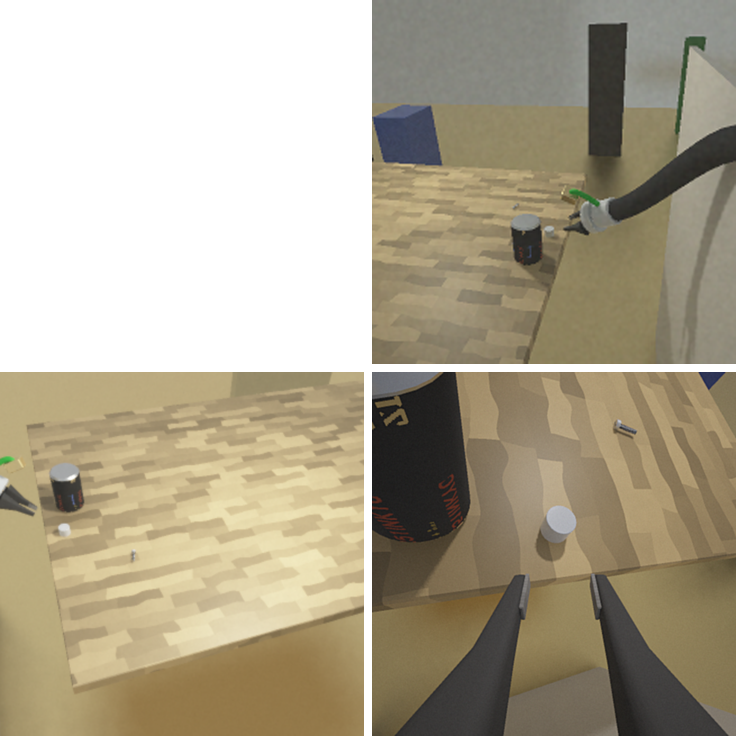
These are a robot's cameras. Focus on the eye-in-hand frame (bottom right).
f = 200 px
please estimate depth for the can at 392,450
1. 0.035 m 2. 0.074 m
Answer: 2.
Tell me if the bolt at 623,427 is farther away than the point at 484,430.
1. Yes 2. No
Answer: 1.
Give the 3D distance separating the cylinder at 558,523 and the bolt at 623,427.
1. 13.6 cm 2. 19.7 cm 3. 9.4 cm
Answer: 2.
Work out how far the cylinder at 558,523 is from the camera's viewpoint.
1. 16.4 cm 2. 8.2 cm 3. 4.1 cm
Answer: 1.
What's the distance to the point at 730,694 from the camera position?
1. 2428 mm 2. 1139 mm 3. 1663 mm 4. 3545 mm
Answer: 2.
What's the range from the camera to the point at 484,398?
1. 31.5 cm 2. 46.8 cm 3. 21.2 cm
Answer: 3.
